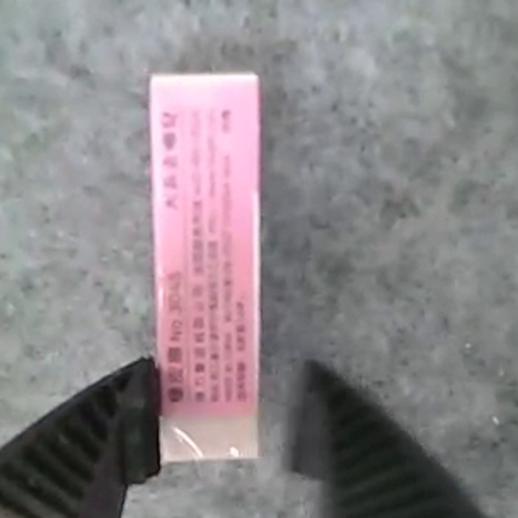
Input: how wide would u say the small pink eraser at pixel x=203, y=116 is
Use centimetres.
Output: 1.5
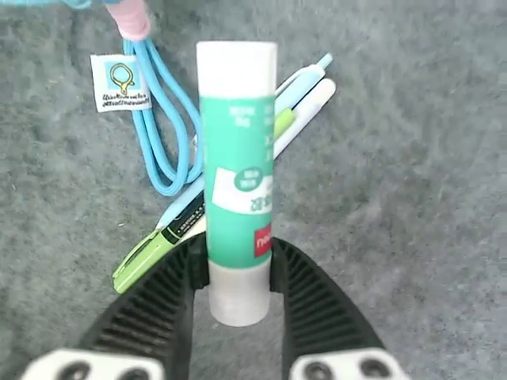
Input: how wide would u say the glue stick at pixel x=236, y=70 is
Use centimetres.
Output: 2.1
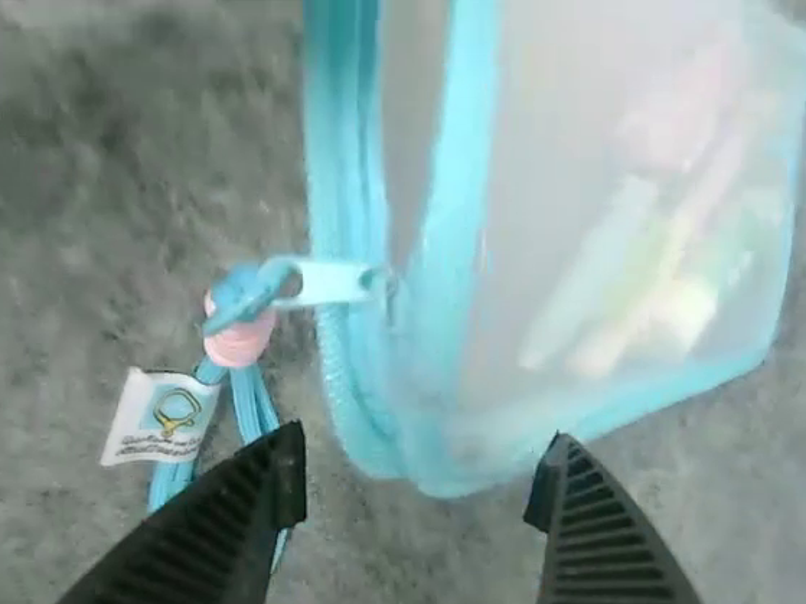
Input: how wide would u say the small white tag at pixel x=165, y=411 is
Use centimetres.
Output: 2.5
